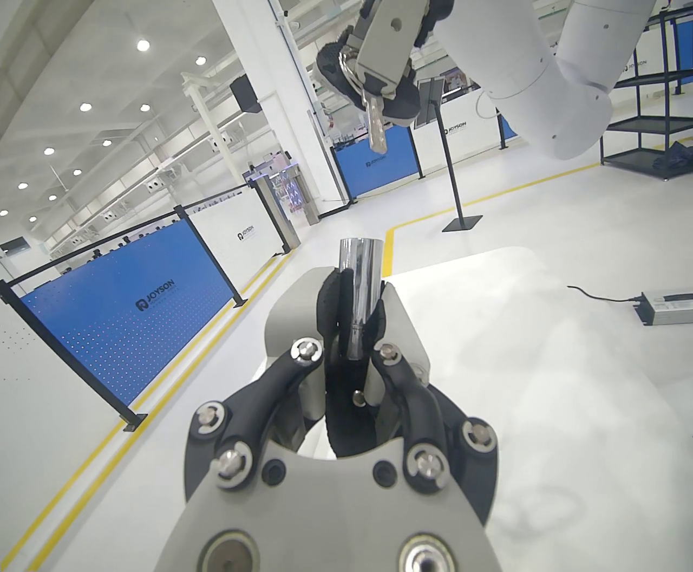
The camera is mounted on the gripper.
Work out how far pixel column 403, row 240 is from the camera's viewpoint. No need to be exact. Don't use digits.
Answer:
two hundred sixty-five centimetres
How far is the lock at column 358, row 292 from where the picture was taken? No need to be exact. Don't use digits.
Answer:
eleven centimetres
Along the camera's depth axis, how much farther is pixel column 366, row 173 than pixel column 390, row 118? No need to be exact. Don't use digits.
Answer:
four hundred ninety-three centimetres
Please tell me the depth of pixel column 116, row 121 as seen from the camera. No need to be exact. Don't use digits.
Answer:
four hundred seventy-nine centimetres
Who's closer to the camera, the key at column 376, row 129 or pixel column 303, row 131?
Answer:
the key at column 376, row 129
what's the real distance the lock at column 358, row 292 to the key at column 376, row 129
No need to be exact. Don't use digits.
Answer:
seven centimetres
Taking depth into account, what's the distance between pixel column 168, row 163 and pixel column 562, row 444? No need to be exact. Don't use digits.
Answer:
six hundred ninety-five centimetres
